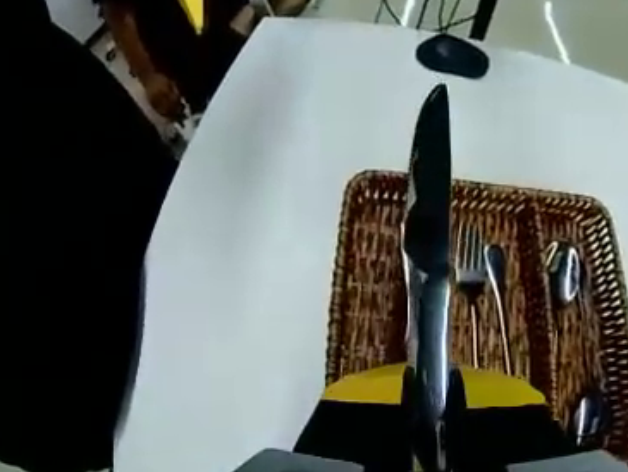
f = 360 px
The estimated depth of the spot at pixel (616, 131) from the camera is 0.367 metres.
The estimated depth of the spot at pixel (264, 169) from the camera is 0.383 metres.
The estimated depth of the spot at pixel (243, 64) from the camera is 0.468 metres.
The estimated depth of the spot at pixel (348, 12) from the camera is 1.907 metres.
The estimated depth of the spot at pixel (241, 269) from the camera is 0.336 metres.
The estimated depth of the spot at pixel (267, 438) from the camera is 0.269 metres.
